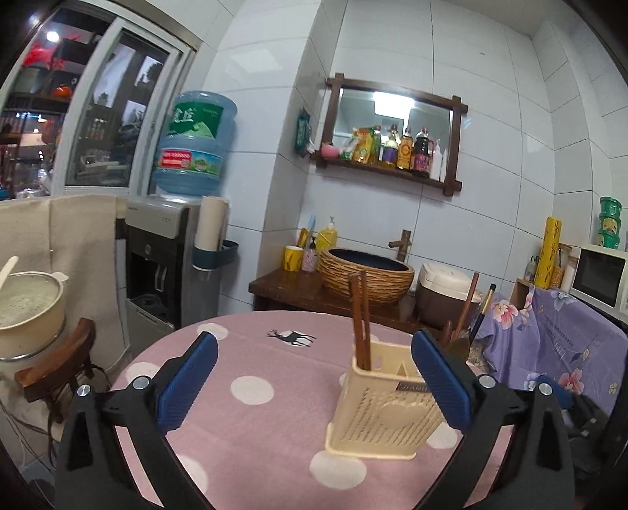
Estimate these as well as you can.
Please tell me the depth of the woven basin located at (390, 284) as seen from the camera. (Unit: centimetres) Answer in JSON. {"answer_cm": 78.9}
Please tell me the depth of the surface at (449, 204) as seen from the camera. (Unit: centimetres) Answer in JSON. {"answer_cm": 105.4}
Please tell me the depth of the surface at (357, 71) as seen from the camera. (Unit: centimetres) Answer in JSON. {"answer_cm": 103.2}
